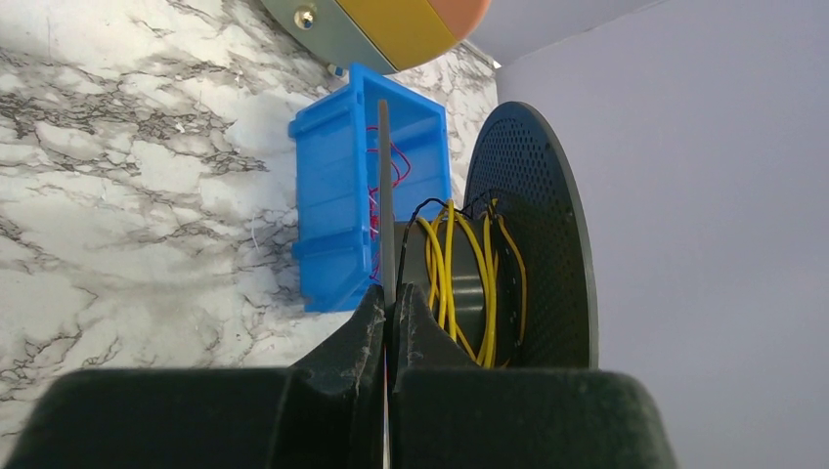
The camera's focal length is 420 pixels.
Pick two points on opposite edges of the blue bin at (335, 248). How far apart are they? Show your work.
Real size ≈ 17.4 cm
Edges: (298, 189), (449, 183)
Apparent size = √((449 - 298)² + (189 - 183)²) = 151 px
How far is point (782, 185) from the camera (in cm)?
64.3
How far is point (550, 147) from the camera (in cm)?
15.6
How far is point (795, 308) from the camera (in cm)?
62.6
